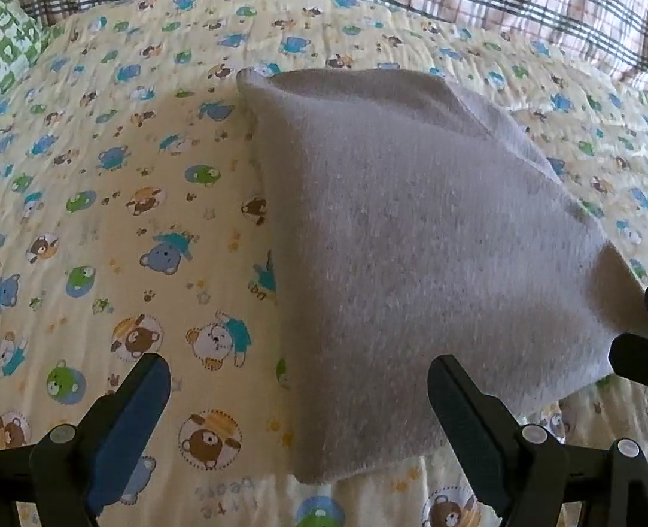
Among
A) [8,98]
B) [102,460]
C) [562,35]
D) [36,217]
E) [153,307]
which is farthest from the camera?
[562,35]

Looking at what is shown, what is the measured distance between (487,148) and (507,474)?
0.225 m

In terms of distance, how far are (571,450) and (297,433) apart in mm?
111

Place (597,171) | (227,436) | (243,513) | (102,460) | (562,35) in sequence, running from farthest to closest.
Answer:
(562,35) → (597,171) → (227,436) → (243,513) → (102,460)

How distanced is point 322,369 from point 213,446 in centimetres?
6.7

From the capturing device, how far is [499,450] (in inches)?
2.75

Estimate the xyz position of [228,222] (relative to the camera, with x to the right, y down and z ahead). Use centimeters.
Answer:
(-6.4, -2.8, 24.3)

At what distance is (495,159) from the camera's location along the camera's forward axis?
0.227 m

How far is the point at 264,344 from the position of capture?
0.627 feet

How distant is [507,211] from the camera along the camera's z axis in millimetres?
199

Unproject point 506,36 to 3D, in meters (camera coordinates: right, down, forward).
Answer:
(0.288, -0.344, 0.441)

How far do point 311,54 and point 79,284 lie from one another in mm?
338

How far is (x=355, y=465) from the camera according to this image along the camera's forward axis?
0.453 ft

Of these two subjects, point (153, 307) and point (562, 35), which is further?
point (562, 35)

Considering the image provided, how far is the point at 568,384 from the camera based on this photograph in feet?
0.497

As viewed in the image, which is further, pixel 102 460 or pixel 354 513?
pixel 354 513

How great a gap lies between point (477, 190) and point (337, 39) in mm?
297

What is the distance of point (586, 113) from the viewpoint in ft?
1.195

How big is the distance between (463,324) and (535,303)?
0.050 metres

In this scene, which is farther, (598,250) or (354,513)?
(598,250)

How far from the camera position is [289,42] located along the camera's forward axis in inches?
14.96

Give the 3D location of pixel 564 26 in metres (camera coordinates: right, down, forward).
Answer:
(0.416, -0.392, 0.429)

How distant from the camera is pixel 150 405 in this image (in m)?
0.094
